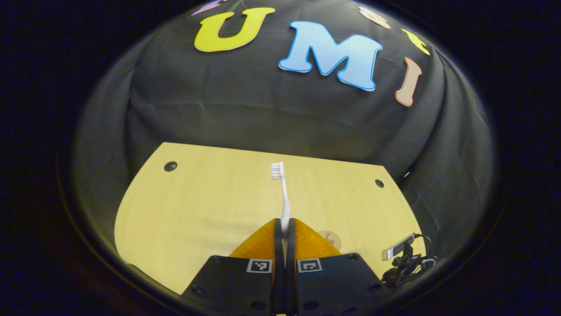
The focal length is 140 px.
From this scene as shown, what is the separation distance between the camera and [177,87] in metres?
0.427

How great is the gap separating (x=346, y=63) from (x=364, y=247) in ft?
2.382

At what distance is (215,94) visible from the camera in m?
0.475

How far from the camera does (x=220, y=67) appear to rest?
40.9cm

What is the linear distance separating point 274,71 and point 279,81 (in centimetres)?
5.4

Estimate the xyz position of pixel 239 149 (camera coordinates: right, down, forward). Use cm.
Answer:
(-18.9, -5.5, 62.1)

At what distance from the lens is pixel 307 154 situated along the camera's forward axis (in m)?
0.643

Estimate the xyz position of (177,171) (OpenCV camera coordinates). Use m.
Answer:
(-0.376, 0.049, 0.403)

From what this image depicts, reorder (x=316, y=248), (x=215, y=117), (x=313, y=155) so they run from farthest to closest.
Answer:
(x=313, y=155)
(x=215, y=117)
(x=316, y=248)

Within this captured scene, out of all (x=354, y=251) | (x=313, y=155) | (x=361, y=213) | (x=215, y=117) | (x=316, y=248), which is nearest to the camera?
(x=316, y=248)

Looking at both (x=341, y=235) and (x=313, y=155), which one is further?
(x=313, y=155)

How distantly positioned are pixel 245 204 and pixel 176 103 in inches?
24.09

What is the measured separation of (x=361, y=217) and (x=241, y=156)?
0.531 metres

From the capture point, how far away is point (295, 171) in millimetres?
537

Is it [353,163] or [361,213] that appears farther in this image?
[353,163]

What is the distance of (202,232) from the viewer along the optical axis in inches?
10.47

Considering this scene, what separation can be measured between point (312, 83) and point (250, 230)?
1.979 ft

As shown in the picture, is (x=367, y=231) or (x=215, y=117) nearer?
(x=367, y=231)

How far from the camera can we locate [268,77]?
0.450 meters

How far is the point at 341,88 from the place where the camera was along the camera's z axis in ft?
1.460

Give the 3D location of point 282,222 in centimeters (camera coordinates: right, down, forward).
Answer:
(0.2, 7.5, 13.2)

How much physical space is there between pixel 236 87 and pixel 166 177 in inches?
18.66

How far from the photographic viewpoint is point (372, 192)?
49.4 centimetres
